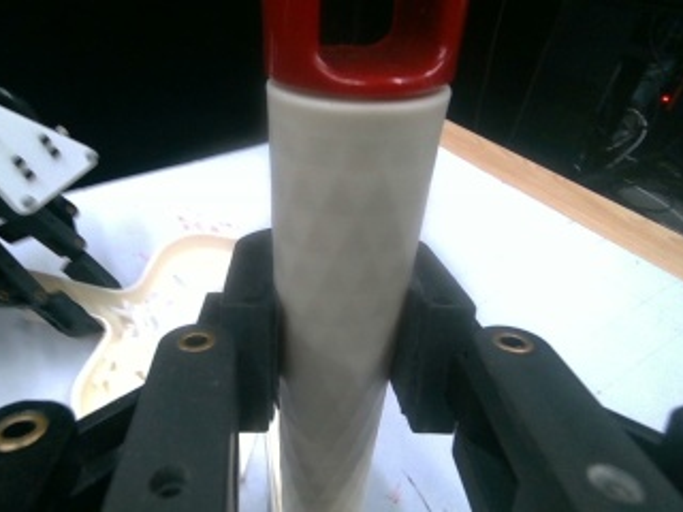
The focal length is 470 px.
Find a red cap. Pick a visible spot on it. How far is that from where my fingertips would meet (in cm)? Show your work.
Where the fingertips would meet: at (326, 282), depth: about 11.2 cm
Red cap: at (402, 67), depth: about 6.1 cm
Forward = object depth - fingertip depth = 6.1 - 11.2 = -5.1 cm
Right of the fingertips: about 0.6 cm
Down from the fingertips: about -3.1 cm
Total distance = sqrt(forward^2 + right^2 + down^2) = sqrt((-5.1)^2 + 0.6^2 + (-3.1)^2) = 6.0 cm
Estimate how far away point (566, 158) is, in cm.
146.8
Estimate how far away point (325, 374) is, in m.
0.085
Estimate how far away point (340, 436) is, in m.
0.094
